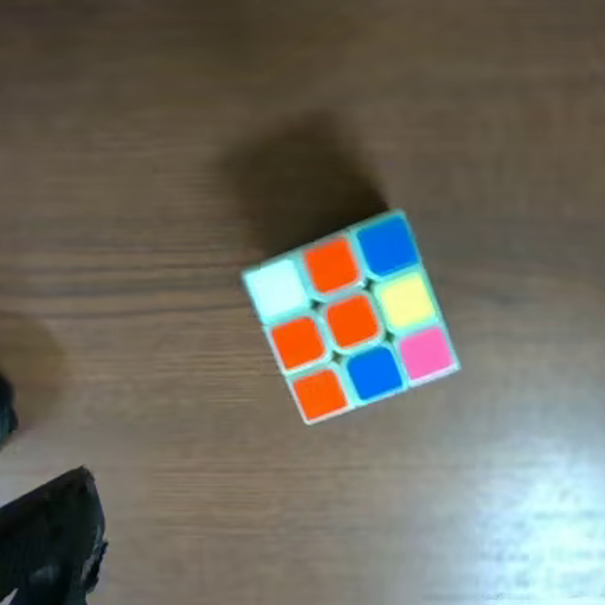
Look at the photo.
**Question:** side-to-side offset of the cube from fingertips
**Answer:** left: 0.7 cm

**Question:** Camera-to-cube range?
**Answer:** about 17.7 cm

